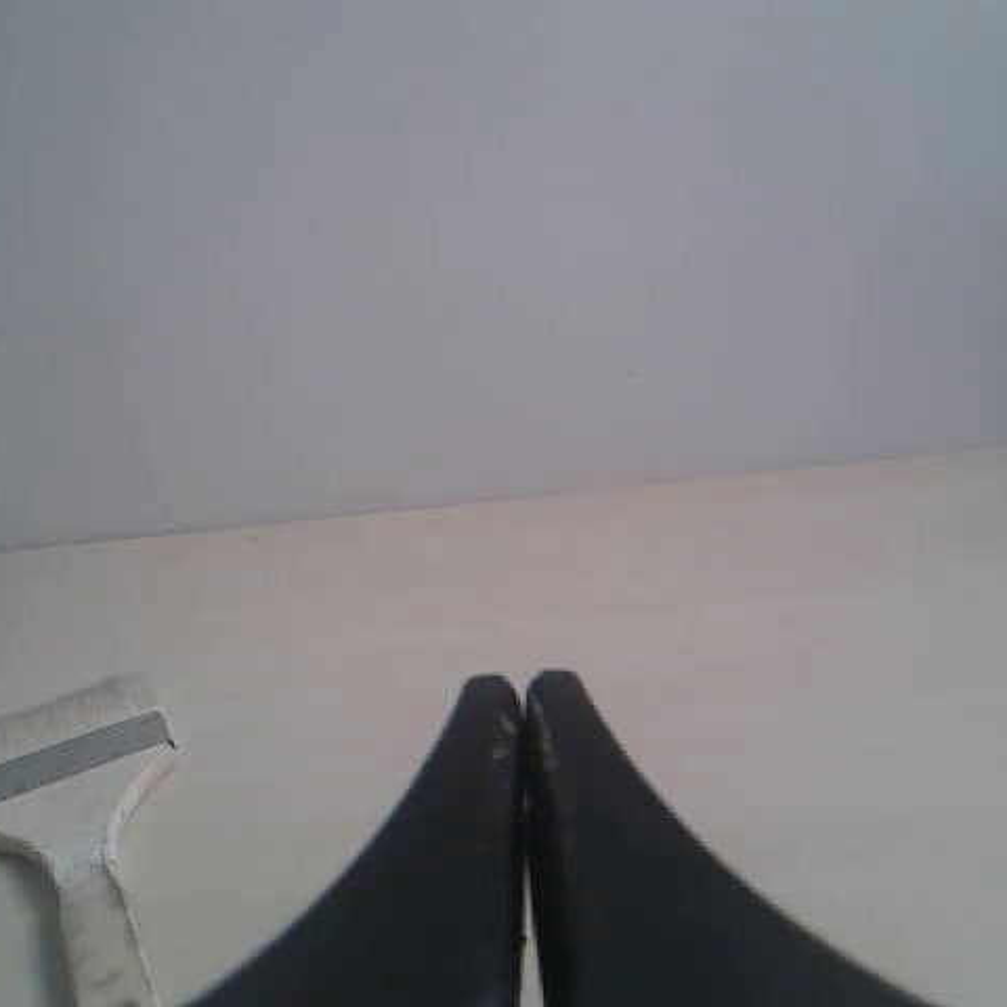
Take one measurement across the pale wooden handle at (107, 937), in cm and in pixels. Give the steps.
Physical size ≈ 2.4 cm
Edge pixels: (67, 945), (134, 932)
Size in pixels = √((134 - 67)² + (945 - 932)²) = 68 px
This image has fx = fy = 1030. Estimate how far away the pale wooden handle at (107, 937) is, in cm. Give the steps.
Distance from the camera = focal length · physical size / size in pixels = 1030 · 2.4 / 68 = 36.4 cm
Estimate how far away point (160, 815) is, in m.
0.44
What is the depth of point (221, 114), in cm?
59.8
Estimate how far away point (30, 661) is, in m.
0.56
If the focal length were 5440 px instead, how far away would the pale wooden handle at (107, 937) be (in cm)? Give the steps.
Distance from the camera = focal length · physical size / size in pixels = 5440 · 2.4 / 68 = 192.0 cm
